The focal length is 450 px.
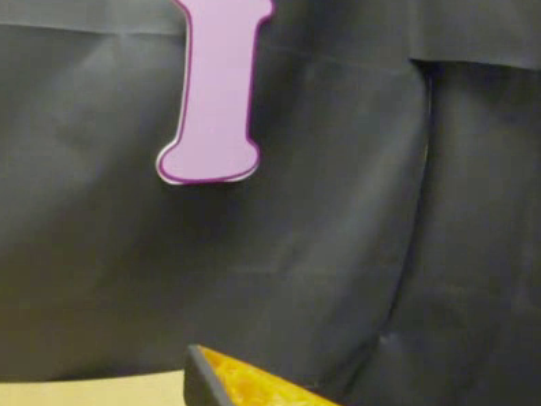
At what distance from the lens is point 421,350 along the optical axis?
32.58 inches

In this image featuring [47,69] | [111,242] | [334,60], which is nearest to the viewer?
[47,69]

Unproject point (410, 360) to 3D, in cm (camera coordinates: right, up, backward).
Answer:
(32.3, -35.3, -84.2)

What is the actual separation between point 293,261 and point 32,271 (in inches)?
16.45

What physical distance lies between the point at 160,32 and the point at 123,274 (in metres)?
0.381

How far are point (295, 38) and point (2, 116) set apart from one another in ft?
1.463

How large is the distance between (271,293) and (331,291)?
0.128m

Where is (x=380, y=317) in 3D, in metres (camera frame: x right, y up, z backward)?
(0.249, -0.262, -0.889)

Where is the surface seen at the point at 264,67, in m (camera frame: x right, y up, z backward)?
(0.001, 0.215, -0.611)

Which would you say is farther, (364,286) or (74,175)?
(364,286)

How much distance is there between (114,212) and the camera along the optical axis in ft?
1.806

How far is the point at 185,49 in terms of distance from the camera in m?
0.541

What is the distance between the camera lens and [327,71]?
2.249 feet

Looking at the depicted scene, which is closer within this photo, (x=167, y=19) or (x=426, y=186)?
(x=167, y=19)

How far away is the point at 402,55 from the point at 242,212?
45.3 cm

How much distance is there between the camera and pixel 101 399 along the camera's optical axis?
1.909 feet

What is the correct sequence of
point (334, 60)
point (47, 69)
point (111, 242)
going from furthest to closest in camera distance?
point (334, 60) → point (111, 242) → point (47, 69)

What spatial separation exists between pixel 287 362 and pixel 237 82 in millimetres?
574

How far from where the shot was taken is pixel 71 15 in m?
0.462

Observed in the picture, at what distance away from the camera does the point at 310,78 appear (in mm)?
671

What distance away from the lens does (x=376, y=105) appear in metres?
0.759

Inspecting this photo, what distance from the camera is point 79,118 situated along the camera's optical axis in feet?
1.618

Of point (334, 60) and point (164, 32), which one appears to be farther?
point (334, 60)
